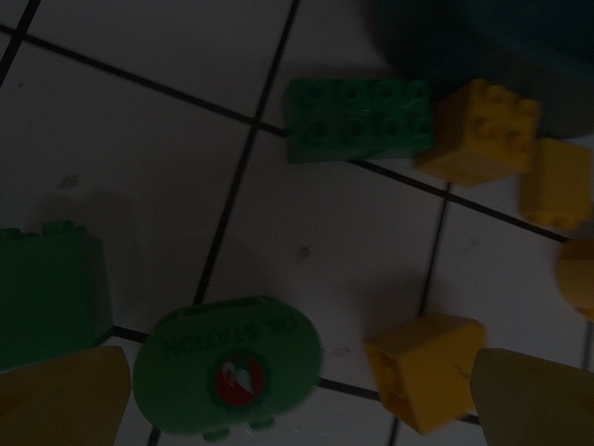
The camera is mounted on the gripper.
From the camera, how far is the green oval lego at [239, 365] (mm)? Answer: 129
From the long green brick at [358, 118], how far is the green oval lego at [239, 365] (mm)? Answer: 105
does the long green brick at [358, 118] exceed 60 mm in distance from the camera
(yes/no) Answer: Yes.
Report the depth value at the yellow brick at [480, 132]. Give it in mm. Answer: 155
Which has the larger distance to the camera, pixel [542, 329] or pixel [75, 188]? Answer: pixel [542, 329]
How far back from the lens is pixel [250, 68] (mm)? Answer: 177
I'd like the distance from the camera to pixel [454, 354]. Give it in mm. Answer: 152
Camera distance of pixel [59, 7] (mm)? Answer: 160
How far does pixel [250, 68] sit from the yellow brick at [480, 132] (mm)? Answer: 102
